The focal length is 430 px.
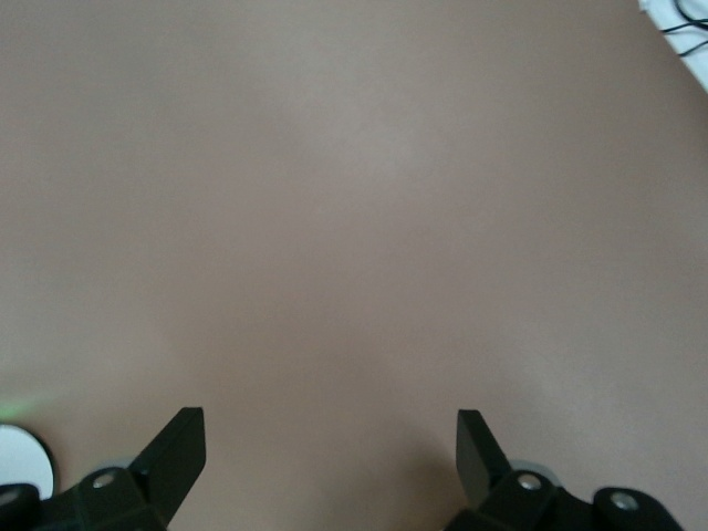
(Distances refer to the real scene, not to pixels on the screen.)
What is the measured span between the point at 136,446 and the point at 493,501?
2.032 ft

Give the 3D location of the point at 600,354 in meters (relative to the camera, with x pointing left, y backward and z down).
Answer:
(-0.277, -0.485, 0.096)

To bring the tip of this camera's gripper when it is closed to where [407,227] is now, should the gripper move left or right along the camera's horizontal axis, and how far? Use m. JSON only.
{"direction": "right", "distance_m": 0.070}

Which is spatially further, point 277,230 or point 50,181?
point 50,181

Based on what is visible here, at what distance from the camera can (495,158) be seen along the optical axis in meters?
0.49

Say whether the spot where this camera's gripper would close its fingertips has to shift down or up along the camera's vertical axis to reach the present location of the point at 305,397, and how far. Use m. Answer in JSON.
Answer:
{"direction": "down", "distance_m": 0.099}

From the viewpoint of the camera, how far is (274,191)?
1.743ft

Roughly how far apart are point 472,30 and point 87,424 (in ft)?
2.34

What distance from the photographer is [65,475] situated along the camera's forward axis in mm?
604

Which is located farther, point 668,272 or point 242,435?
point 242,435

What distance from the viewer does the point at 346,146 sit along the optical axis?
51.4 cm

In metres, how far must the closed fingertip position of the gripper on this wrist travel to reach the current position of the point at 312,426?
0.41

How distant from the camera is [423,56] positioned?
19.45 inches

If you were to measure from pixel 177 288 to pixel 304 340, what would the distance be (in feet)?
0.60

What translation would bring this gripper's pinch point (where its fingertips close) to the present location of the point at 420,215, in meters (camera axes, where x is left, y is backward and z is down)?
(-0.085, -0.342, -0.127)

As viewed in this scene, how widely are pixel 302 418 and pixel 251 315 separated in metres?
0.15

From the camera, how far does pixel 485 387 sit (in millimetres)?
507

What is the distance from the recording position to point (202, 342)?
1.833 feet

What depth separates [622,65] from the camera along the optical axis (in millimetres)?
463

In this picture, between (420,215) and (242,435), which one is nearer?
(420,215)

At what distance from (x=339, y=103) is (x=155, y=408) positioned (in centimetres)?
46.6

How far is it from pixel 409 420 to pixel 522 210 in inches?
11.17

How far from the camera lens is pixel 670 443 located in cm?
48.0

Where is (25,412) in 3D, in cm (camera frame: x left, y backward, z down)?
(47.4, -60.8, 20.3)

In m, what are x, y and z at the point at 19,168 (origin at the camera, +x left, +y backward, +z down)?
(0.465, -0.584, -0.140)
